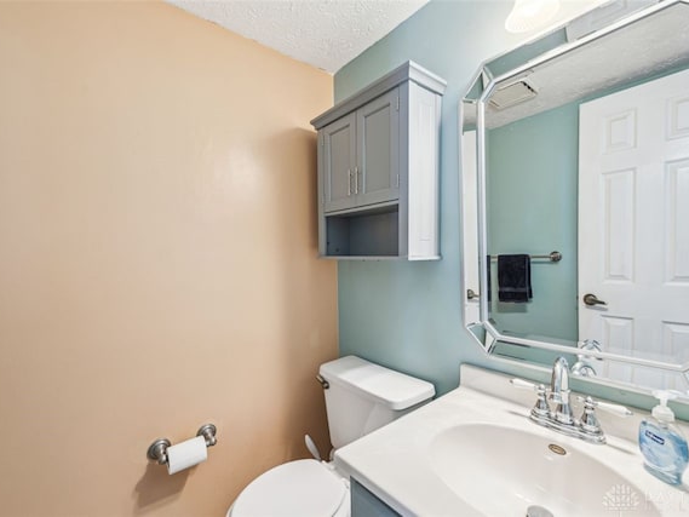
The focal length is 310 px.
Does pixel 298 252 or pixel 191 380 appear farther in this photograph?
pixel 298 252

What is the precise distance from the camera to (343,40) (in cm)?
134

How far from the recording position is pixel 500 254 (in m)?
0.99

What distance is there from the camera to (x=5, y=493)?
93cm

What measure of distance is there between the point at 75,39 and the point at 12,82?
0.75 feet

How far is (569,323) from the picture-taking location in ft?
2.81

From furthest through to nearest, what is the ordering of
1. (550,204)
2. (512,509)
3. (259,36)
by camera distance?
(259,36)
(550,204)
(512,509)

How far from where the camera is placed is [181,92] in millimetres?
1188

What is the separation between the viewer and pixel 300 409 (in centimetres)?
151

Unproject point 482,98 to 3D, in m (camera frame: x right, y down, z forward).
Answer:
(0.45, -0.52, 1.01)

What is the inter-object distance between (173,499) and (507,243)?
150 centimetres

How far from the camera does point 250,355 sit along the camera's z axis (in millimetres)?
1356

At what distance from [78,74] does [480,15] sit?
130 cm

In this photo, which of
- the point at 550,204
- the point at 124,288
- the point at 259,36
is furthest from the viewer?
the point at 259,36

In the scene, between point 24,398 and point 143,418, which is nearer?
point 24,398

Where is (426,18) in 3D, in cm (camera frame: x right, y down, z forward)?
(31, -89, 117)

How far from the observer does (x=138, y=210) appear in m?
1.11

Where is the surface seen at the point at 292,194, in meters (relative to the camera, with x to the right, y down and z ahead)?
(-0.24, -0.30, 1.47)

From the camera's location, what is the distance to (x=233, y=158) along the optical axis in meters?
1.30

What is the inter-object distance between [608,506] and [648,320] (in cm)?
42

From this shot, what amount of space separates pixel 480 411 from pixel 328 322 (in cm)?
86

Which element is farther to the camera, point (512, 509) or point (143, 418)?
point (143, 418)

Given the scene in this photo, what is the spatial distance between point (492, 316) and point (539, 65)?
2.48ft
